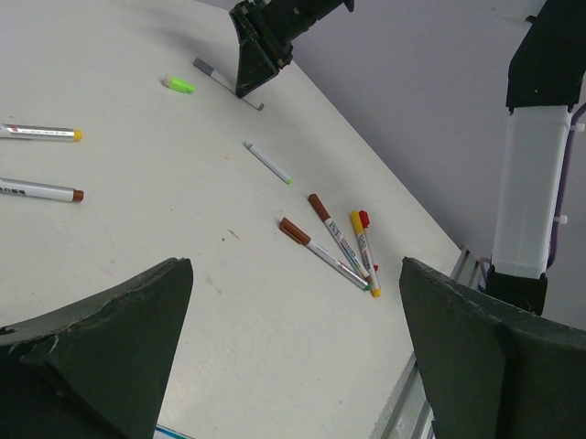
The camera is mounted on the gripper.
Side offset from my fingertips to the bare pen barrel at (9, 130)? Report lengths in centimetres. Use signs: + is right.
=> -23.0
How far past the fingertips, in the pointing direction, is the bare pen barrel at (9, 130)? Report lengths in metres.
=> 0.155
